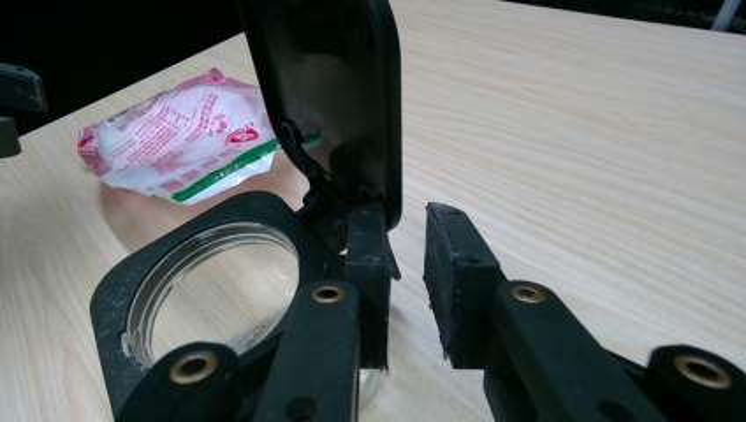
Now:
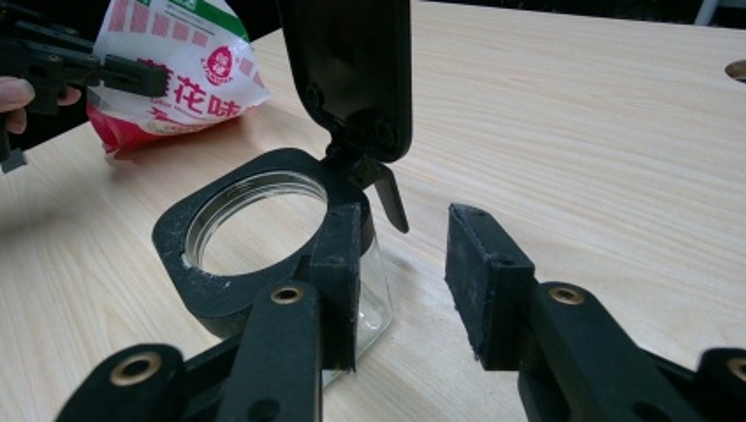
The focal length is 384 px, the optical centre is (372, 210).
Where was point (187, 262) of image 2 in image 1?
[126, 348]
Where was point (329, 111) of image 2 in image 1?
[308, 153]
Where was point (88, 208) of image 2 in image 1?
[58, 219]
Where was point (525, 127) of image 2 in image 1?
[536, 148]
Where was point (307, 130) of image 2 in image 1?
hidden
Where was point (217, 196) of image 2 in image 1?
[173, 251]
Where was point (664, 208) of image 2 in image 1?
[691, 259]
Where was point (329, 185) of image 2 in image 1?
[301, 247]
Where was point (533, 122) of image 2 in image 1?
[546, 142]
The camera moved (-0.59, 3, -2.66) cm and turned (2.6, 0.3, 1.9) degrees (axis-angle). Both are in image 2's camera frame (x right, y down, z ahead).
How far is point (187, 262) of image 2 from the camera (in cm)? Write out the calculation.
Same point in image 1: (126, 348)
Lens distortion: small
With the camera's turn undone = (126, 348) rotated by (-2.6, -0.3, -1.9) degrees = (124, 377)
Disparity in y = 377 − 262 = 115 px
Pixels from centre = 377 − 210 = 167 px
Depth = (focal length × move down − pixels from centre × move ahead) / disparity = (384 × 3 − 167 × (-2.66)) / 115 = (1152 − (-444.22)) / 115 = 1596.22 / 115 = 13.9 cm
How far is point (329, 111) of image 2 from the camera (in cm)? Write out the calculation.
Same point in image 1: (308, 153)
Lens distortion: small
With the camera's turn undone = (308, 153) rotated by (-2.6, -0.3, -1.9) degrees = (305, 173)
Disparity in y = 173 − 111 = 62 px
Pixels from centre = 173 − 210 = -37 px
Depth = (focal length × move down − pixels from centre × move ahead) / disparity = (384 × 3 − (-37) × (-2.66)) / 62 = (1152 − 98.42) / 62 = 1053.58 / 62 = 17.0 cm
